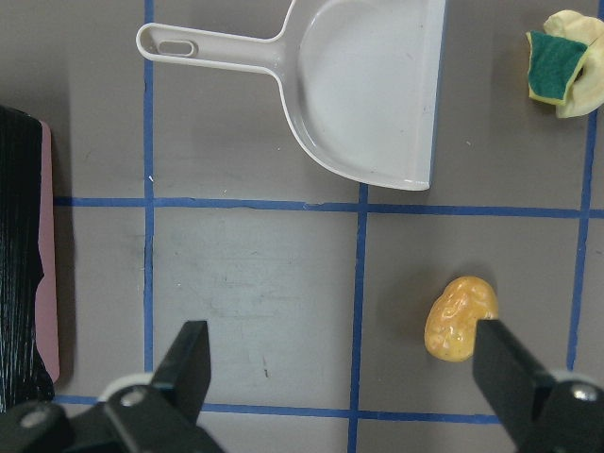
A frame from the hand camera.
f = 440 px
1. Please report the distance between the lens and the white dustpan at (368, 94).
47.1 cm
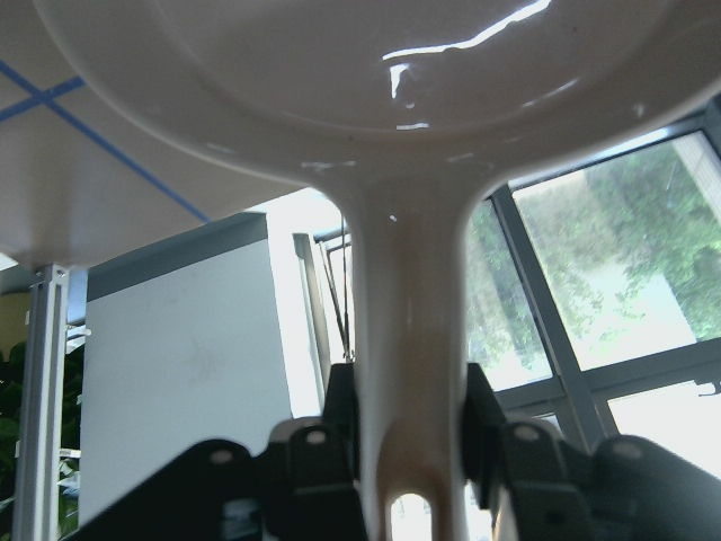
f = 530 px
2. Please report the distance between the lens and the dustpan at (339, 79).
18.7 cm
